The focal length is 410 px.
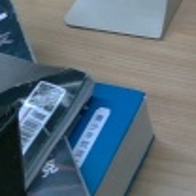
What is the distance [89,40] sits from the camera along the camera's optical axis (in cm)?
30.1

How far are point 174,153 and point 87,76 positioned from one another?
0.226ft

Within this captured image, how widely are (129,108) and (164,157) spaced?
0.144 ft

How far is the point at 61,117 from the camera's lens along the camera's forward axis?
0.19 m

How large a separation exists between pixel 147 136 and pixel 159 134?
1.5cm

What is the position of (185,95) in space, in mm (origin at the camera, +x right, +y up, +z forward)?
(54, 2, 248)

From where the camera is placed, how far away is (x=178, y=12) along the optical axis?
0.971 ft

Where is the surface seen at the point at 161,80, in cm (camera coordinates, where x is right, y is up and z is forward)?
(4.1, 1.1, 26.1)

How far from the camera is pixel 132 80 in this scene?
0.876 ft

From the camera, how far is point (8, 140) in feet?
0.28

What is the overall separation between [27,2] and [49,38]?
5.5 centimetres

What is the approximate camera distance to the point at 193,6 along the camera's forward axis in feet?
0.97

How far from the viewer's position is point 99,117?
201 millimetres

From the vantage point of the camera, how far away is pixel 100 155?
0.19m

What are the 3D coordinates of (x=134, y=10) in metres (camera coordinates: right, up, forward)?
(0.028, 0.066, 0.306)

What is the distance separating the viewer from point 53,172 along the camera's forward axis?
0.579 feet

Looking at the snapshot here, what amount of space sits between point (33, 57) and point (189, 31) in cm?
11.5
